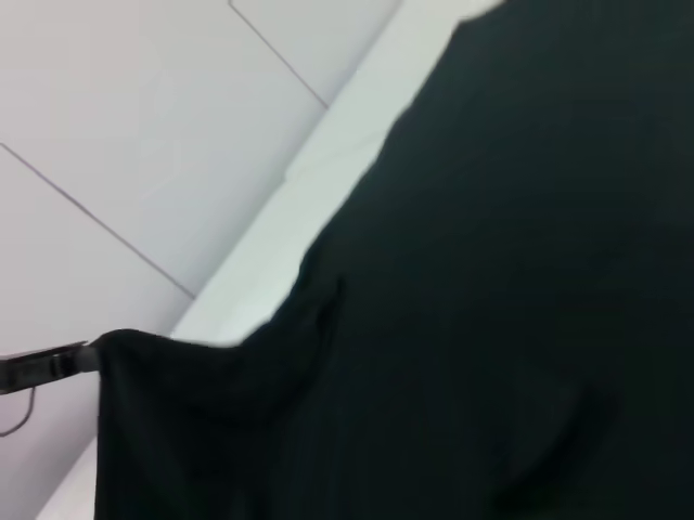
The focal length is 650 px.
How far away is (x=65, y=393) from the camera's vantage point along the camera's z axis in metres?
0.891

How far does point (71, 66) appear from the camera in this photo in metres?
0.908

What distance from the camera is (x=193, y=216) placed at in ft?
3.281

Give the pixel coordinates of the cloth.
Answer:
(120, 351)

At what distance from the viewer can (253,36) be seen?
3.478ft

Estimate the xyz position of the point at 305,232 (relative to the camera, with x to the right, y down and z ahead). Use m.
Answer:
(-0.056, -0.036, 0.767)

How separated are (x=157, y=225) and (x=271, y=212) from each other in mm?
174

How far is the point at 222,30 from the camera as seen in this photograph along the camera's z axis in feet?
3.385

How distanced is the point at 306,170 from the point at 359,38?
358 millimetres

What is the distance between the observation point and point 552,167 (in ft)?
1.496

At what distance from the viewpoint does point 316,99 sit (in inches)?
44.28

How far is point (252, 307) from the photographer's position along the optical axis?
72.9 cm

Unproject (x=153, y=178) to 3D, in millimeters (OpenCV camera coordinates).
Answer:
(-293, -124, 968)

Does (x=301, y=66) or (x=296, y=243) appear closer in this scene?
(x=296, y=243)

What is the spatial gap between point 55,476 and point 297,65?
2.359 ft

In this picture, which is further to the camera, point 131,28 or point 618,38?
point 131,28

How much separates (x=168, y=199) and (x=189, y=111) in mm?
140

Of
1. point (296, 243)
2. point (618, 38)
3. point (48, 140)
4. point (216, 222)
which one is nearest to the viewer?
point (618, 38)
